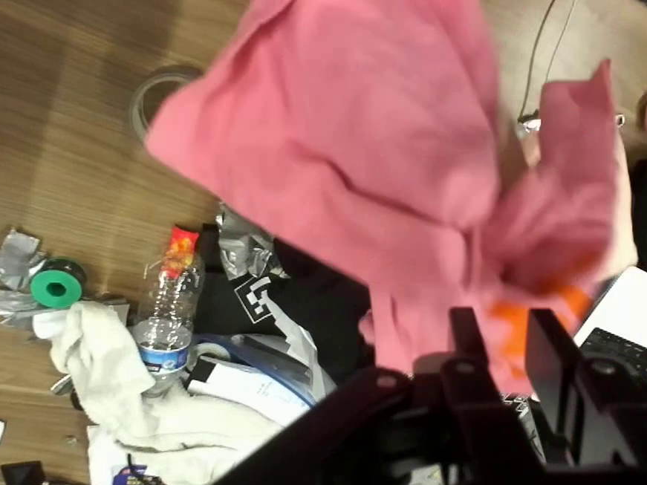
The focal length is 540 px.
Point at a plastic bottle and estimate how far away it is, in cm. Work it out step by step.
Position in the image: (174, 272)
Endpoints: (148, 396), (184, 230)
Apparent span = sqrt((184 - 148)^2 + (396 - 230)^2) = 170 px
Physical span ≈ 21.1 cm
Distance from the camera = focal length * physical span / apparent span = 540 * 21.1 / 170 = 67.0 cm
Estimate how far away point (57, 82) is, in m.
0.539
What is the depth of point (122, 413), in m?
0.678
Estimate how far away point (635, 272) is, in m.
0.739
